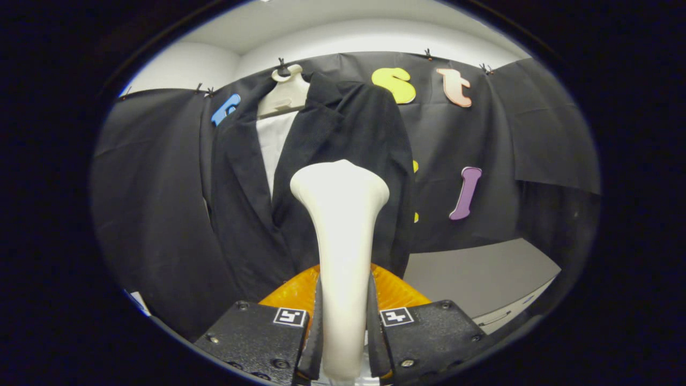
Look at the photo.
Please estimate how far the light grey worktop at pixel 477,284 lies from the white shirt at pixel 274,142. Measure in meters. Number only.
0.570
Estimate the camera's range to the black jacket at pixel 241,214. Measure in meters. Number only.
0.268
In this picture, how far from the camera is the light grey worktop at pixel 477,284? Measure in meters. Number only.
0.274
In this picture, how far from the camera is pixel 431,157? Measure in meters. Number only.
0.665
